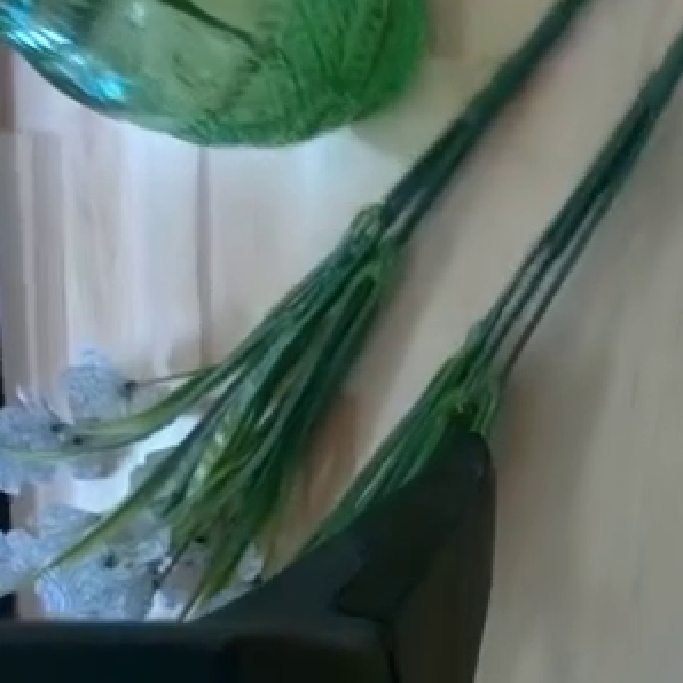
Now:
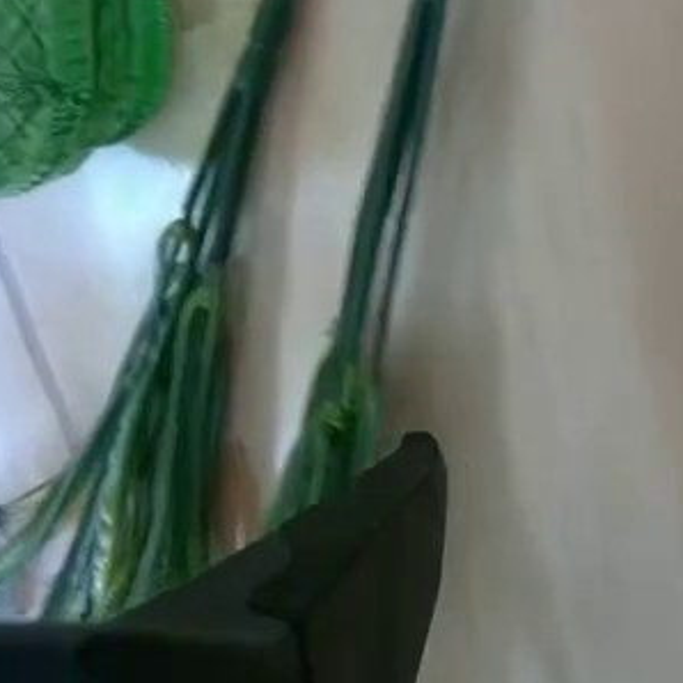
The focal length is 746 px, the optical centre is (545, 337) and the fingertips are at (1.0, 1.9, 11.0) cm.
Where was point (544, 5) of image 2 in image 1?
out of view
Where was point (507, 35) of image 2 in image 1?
out of view
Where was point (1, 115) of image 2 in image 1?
[295, 96]
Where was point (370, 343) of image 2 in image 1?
[507, 350]
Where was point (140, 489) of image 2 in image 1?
[264, 407]
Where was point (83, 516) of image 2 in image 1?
[208, 413]
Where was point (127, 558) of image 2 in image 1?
[233, 458]
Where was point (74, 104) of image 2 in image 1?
[344, 99]
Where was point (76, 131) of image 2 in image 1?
[335, 116]
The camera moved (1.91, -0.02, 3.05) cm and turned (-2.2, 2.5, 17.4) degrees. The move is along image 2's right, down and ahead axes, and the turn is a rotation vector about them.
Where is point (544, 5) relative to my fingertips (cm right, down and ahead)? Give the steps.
In image 1: out of view, so can't triangulate
Depth ~ 13.0 cm
Right of the camera = (x - centre x) * depth / focal length = (544 - 545) * 13.0 / 746 = 0.0 cm
Down from the camera = (y - centre y) * depth / focal length = (5 - 337) * 13.0 / 746 = -5.8 cm
From the fingertips = (right, down, depth) - fingertips = (0.0, -5.8, 13.0) - (1.0, 1.9, 11.0) = (-1.0, -7.7, 2.0) cm
Would closing now pinch that exact spot? no
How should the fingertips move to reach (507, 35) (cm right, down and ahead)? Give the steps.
In image 1: out of view, so can't triangulate
Depth ~ 13.4 cm
Right of the camera = (x - centre x) * depth / focal length = (507 - 545) * 13.4 / 746 = -0.7 cm
Down from the camera = (y - centre y) * depth / focal length = (35 - 337) * 13.4 / 746 = -5.4 cm
From the fingertips = (right, down, depth) - fingertips = (-0.7, -5.4, 13.4) - (1.0, 1.9, 11.0) = (-1.7, -7.3, 2.4) cm
Would closing now pinch that exact spot? no
